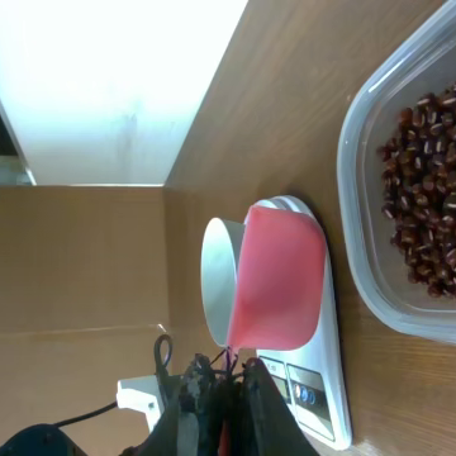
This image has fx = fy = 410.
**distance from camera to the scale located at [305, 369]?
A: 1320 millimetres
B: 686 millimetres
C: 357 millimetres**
C

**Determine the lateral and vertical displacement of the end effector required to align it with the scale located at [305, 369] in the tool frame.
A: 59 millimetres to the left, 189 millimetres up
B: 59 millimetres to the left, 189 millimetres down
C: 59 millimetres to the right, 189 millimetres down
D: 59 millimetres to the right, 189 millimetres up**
C

